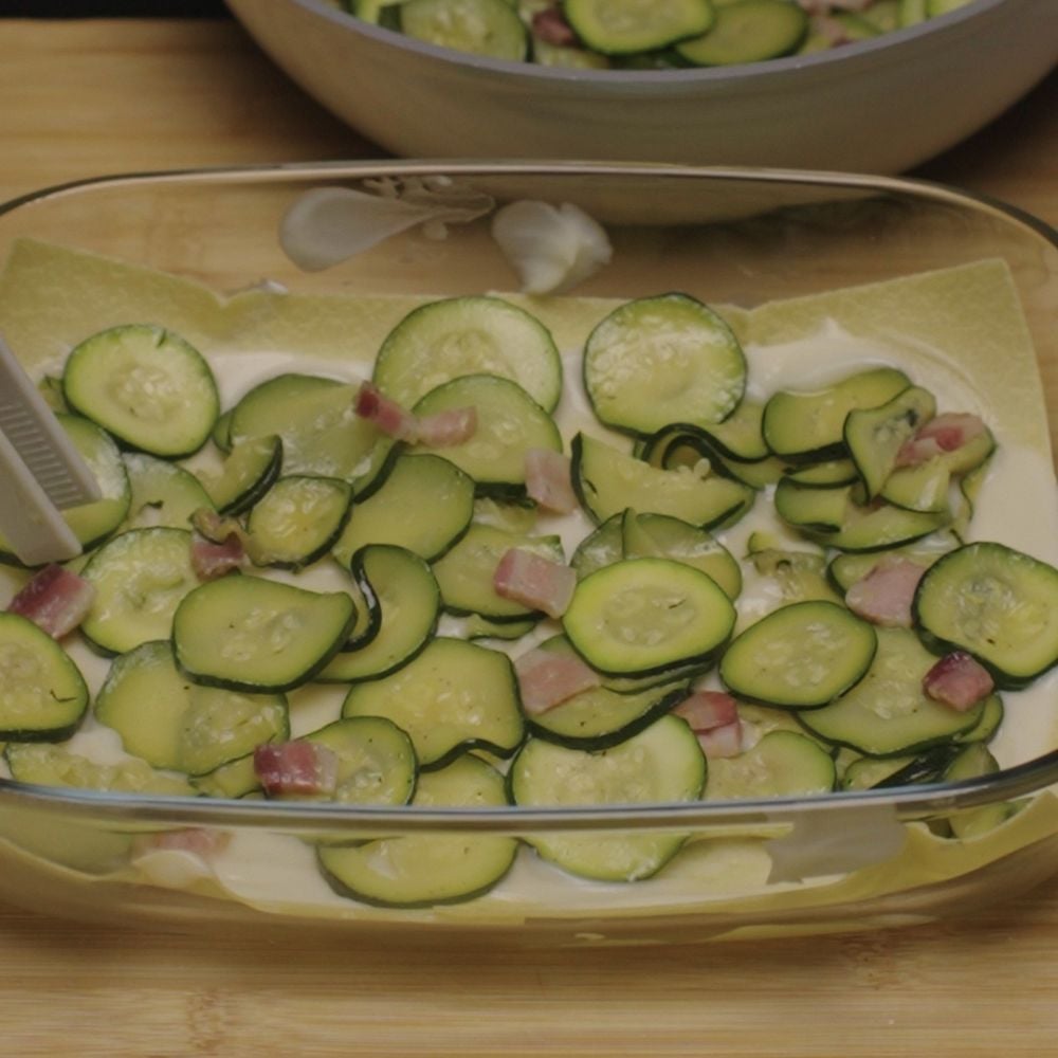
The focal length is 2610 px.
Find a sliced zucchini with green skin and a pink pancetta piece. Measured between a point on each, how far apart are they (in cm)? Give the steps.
Sliced zucchini with green skin: at (427, 853), depth ≈ 61.3 cm
Pink pancetta piece: at (551, 679), depth ≈ 67.1 cm
Difference in the image plane ≈ 4.8 cm
Depth difference = 67.1 − 61.3 = 5.8 cm
Straight-line distance = √(difference in the image plane² + depth difference²) = √(4.8² + 5.8²) = 7.5 cm
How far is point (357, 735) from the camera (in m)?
0.655
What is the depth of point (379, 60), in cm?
75.0
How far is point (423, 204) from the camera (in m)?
0.754
